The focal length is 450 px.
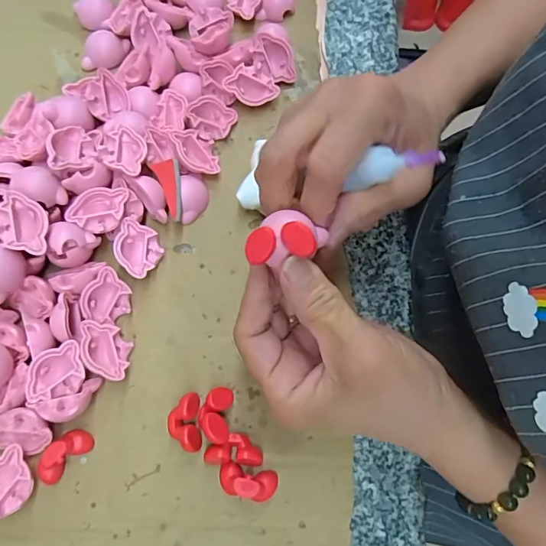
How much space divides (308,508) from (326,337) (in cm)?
11.3

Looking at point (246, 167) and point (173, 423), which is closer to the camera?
point (173, 423)

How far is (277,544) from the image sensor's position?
24.3 centimetres

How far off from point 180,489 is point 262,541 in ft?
0.172

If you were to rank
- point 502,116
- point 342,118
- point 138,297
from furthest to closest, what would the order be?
1. point 138,297
2. point 502,116
3. point 342,118

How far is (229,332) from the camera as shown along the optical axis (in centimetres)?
27.7

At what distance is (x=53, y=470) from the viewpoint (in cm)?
24.4

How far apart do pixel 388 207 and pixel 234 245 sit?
106 mm

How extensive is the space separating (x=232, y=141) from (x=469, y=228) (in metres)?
0.170

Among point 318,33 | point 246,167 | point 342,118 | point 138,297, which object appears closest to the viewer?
point 342,118

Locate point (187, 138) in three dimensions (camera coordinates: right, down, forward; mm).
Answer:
(-56, -89, 297)

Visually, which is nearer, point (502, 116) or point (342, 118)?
point (342, 118)

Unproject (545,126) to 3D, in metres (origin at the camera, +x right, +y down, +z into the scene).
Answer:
(0.127, -0.068, 0.210)

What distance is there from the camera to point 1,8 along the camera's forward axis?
0.344 metres

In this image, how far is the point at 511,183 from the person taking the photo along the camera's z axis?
224 mm

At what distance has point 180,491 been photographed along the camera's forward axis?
0.251 meters

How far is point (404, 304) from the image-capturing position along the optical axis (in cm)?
28.7

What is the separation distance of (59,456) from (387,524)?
0.598 ft

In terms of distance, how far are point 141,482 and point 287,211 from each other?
16.9cm

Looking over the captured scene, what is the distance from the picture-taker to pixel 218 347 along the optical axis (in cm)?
27.5

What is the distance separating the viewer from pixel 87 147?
0.284 meters

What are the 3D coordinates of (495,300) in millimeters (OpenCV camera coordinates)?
(101, 13, 206)
